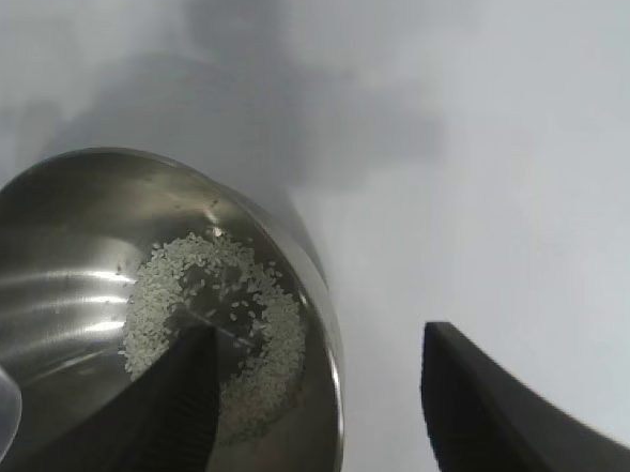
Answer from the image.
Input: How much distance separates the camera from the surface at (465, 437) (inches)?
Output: 3.7 inches.
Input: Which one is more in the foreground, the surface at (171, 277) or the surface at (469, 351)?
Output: The surface at (469, 351).
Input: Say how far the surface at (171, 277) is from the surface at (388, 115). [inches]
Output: 5.9 inches.
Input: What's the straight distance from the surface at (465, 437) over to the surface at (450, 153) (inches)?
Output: 7.8 inches.
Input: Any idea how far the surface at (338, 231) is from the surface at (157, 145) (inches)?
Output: 4.6 inches.
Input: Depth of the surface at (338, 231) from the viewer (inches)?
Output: 11.4 inches.
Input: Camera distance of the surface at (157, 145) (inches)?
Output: 12.3 inches.
